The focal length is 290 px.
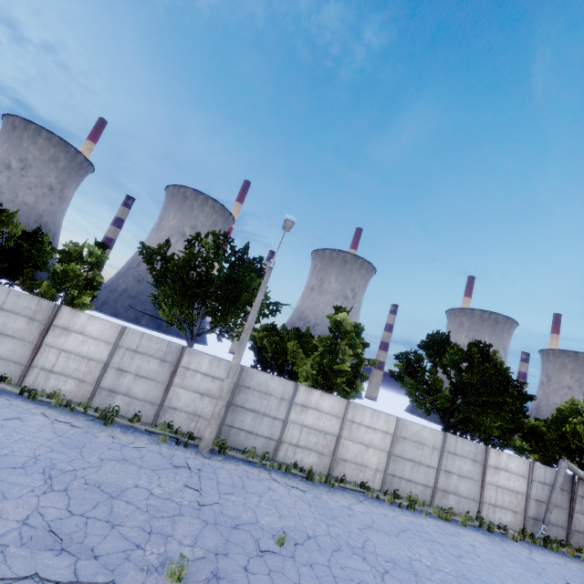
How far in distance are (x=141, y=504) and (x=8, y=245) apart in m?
18.8

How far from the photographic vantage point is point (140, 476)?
29.2ft

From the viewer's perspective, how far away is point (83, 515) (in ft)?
21.8

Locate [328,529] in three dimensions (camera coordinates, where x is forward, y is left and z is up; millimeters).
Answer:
(9578, -1182, -7797)

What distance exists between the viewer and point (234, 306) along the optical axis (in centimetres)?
1911

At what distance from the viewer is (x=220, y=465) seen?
37.8ft

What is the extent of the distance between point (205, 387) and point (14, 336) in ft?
27.7

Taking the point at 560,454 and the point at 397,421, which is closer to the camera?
the point at 397,421

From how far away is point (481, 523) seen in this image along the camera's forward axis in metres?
14.6

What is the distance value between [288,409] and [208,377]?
4226mm

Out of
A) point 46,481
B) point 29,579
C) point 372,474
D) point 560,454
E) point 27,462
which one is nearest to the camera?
point 29,579

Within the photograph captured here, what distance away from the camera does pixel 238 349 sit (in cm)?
1308

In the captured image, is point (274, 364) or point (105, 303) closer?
point (274, 364)

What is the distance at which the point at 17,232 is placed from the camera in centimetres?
1797

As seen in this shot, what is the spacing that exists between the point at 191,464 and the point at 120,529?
422cm

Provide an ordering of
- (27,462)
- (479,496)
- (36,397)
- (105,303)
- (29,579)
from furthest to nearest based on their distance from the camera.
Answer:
(105,303) > (479,496) > (36,397) > (27,462) > (29,579)

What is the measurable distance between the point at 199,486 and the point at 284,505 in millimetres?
3052

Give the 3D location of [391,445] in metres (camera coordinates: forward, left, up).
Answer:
(15.15, -5.18, -7.98)

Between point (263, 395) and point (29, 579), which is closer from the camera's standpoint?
point (29, 579)

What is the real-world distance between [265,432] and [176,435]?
4053 millimetres

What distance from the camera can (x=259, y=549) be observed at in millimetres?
7383

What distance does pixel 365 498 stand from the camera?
13.3 metres

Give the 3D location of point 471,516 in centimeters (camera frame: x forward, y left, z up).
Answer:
(1545, -949, -1186)
